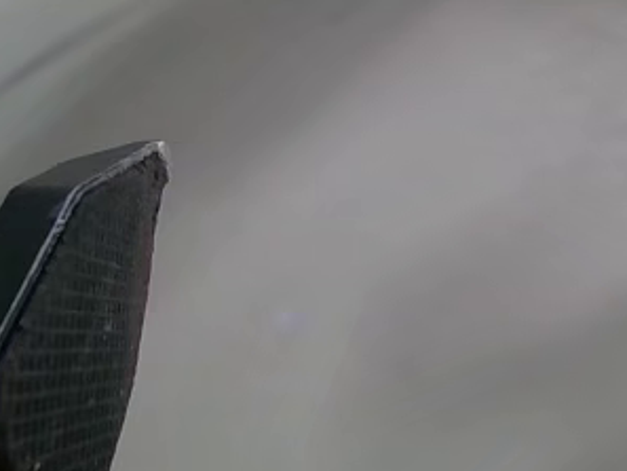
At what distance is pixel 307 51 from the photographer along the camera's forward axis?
0.244 meters

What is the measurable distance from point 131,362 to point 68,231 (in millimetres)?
24

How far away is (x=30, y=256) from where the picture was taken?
0.069 meters

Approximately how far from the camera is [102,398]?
82mm

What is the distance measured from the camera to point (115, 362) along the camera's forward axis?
0.085 m

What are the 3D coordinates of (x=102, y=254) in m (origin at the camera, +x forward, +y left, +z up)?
(0.081, 0.020, -0.002)

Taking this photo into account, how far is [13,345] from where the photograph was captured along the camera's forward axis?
6.3 centimetres

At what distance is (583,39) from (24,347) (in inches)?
6.92

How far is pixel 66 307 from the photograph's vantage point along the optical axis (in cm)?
7.2

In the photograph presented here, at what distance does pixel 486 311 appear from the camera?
17.2 cm

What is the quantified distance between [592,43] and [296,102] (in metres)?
0.081

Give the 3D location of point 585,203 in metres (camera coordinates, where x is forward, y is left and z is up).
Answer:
(0.176, -0.058, 0.007)

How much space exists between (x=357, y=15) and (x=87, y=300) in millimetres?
186

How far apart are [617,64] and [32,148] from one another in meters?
0.182

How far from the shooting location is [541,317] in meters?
0.164

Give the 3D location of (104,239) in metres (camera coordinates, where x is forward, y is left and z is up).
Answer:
(0.081, 0.020, 0.000)

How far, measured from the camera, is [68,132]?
0.887ft
